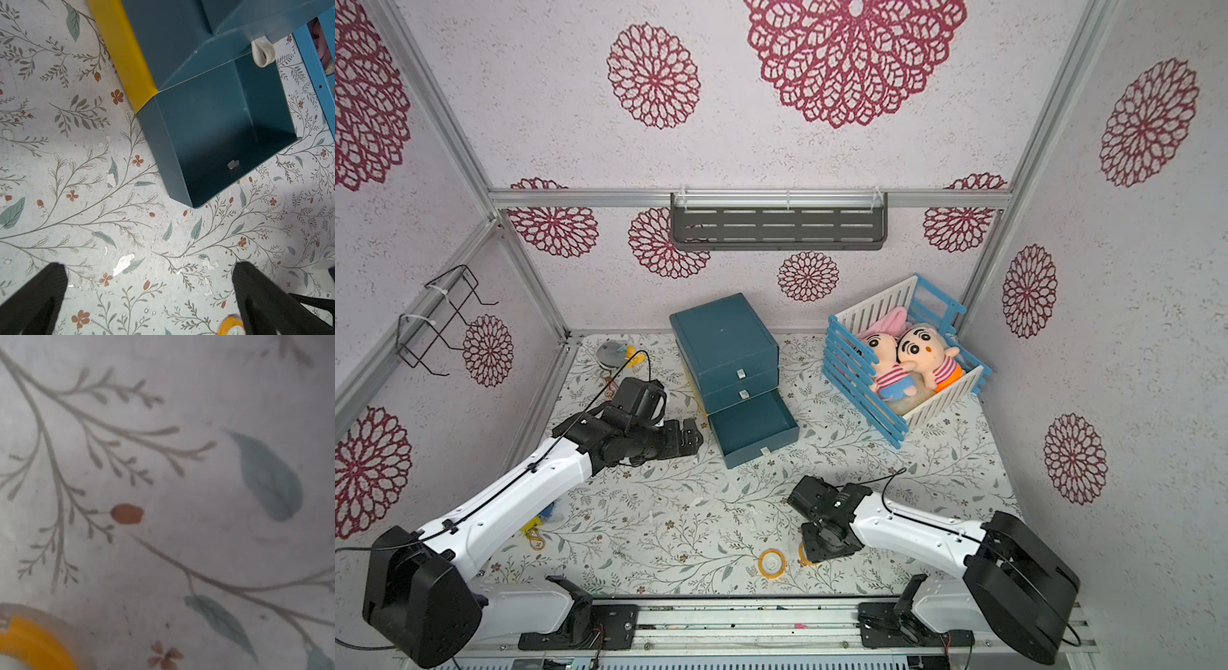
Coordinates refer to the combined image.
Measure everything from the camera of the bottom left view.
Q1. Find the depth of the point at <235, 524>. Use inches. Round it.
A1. 4

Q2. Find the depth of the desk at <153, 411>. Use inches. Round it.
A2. 3

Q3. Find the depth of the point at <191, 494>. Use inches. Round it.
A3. 3

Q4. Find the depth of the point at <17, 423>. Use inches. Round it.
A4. 3

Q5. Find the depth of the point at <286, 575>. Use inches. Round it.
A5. 4

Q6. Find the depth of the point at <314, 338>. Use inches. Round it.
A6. 3

